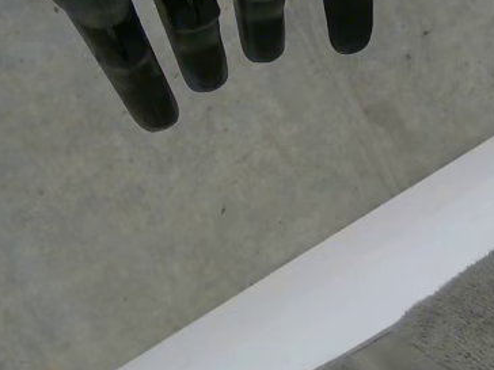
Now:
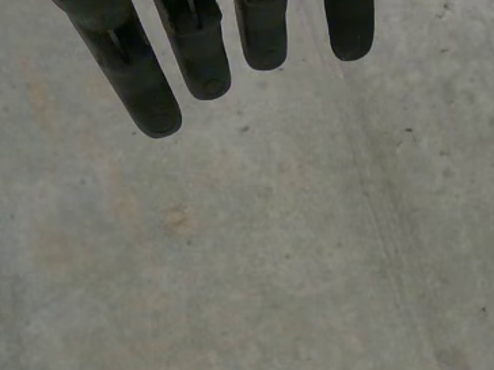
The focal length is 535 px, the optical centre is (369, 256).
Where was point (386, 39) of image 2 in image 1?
out of view
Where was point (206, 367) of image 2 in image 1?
[114, 151]
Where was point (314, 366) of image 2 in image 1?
[233, 137]
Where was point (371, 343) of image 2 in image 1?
[291, 105]
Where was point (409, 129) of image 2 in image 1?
out of view
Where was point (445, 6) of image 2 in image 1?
out of view
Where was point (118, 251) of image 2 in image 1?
out of view
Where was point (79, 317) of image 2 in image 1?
out of view
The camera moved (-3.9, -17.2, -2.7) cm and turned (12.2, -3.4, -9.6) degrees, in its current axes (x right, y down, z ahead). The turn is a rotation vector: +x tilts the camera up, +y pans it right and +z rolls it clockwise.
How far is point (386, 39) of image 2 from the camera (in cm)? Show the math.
Match in image 1: out of view, so can't triangulate
Depth by eye ≈ 72.2 cm
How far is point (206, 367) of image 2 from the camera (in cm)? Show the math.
Match in image 1: (114, 151)
Lens distortion: small
Without the rotation = (114, 151) rotated by (-12.2, 3.4, 9.6) degrees = (168, 231)
Disparity in y = 231 − 367 = -136 px
Pixels from centre = 231 − 256 = -25 px
Depth = (focal length × move down − pixels from centre × move ahead) / disparity = (535 × (-17.2) − (-25) × (-2.7)) / (-136) = (-9202 − 67.5) / (-136) = -9269.5 / (-136) = 68.2 cm
